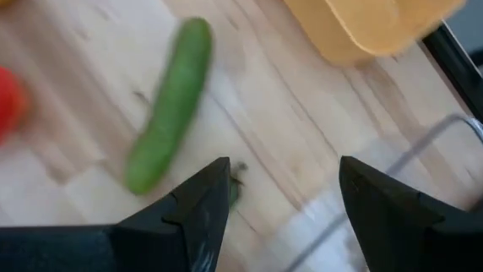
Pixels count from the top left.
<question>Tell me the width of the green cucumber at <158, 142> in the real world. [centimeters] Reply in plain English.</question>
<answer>The green cucumber at <158, 142> has a width of 3.3 cm.</answer>
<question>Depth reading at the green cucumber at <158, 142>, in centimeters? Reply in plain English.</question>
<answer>From where the picture was taken, the green cucumber at <158, 142> is about 22.1 cm away.</answer>
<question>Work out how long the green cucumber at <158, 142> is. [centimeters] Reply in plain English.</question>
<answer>Judging from the image, the green cucumber at <158, 142> is about 16.1 cm long.</answer>
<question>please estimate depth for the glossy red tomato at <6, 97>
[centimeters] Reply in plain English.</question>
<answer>The glossy red tomato at <6, 97> has a depth from the camera of 19.7 cm.</answer>
